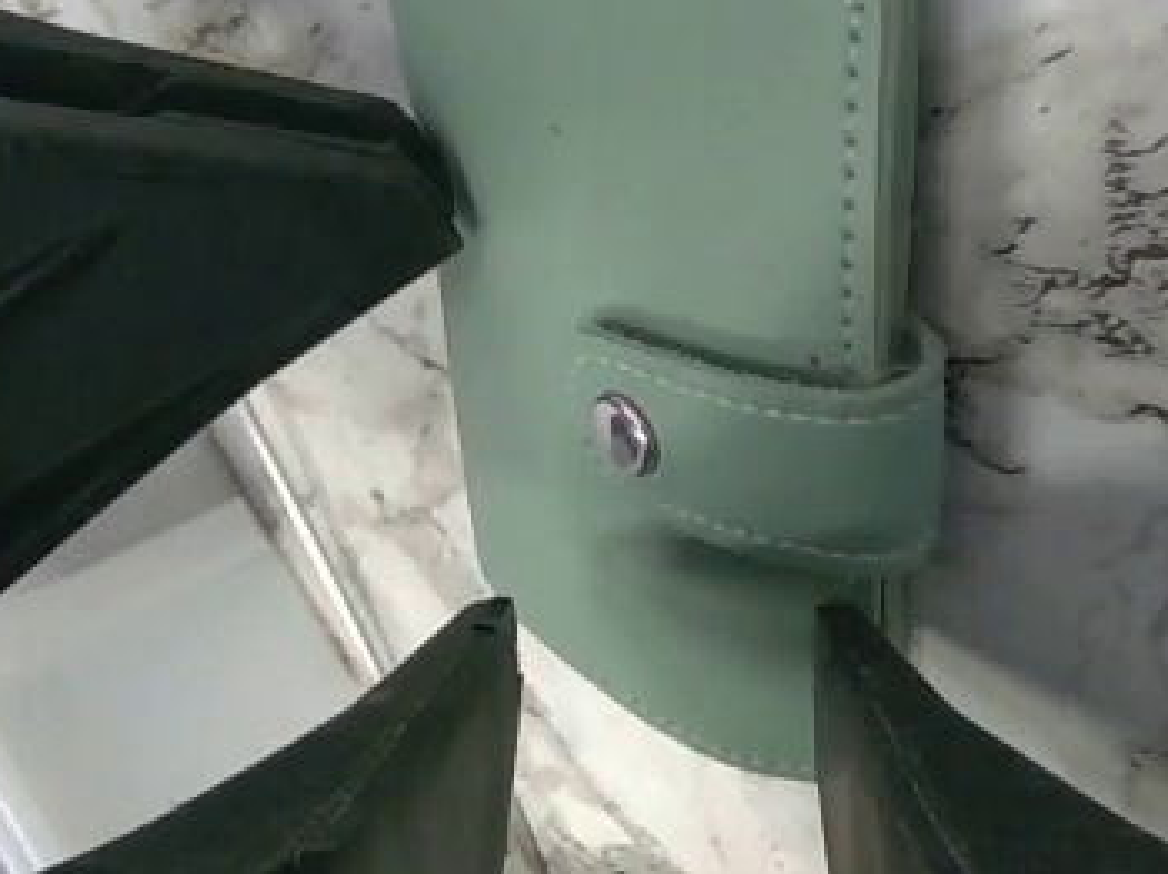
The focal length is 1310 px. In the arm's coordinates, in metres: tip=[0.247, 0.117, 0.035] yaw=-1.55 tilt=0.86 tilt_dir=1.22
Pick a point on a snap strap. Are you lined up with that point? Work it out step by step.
Snap strap: pixel (755, 445)
Going straight down, the gripper lands at: (717, 598)
Offset right in the picture ≈ 0.010 m
Offset up in the picture ≈ 0.028 m
Picture right, in the arm's axes = (cos(yaw), sin(yaw)) = (cos(-1.55), sin(-1.55)) = (0.021, -1.000)
Picture up, in the arm's axes = (-sin(yaw), cos(yaw)) = (1.000, 0.021)
Move = offset right × picture right + offset up × picture up = 0.010 × (0.021, -1.000) + 0.028 × (1.000, 0.021) = (0.028, -0.009) m
Goal = tip + move = (0.247, 0.117) + (0.028, -0.009) = (0.275, 0.108) m
Distance to move = √(0.028² + (-0.009)²) = 0.029 m
Lined up (within 0.02 m)? 0.029 ≥ 0.02, so no
